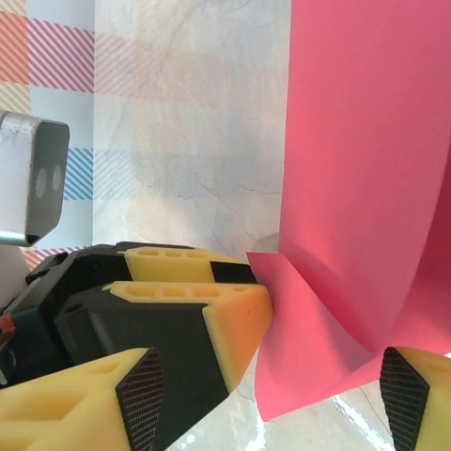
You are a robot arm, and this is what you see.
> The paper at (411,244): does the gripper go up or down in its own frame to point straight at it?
Up.
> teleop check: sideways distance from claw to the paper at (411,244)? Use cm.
4.0 cm to the right.
